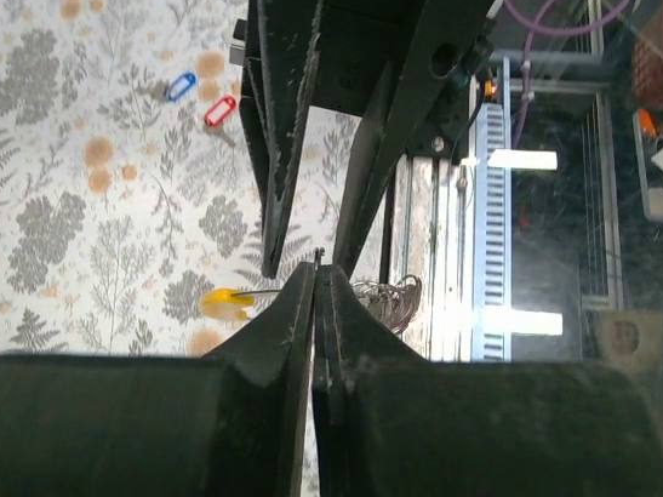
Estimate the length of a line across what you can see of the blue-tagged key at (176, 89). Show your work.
Physical span ≈ 4.6 cm
Opposite edges: (166, 98), (193, 75)
Span in the image = √((193 − 166)² + (98 − 75)²) = 35 px
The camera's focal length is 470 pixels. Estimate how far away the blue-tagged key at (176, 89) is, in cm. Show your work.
Depth = focal length × physical span ÷ span in the image = 470 × 4.6 ÷ 35 = 61.8 cm
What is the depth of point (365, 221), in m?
0.152
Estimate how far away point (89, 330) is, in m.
0.530
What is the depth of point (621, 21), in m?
0.585
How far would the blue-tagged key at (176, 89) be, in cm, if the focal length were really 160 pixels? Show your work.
Depth = focal length × physical span ÷ span in the image = 160 × 4.6 ÷ 35 = 21.0 cm
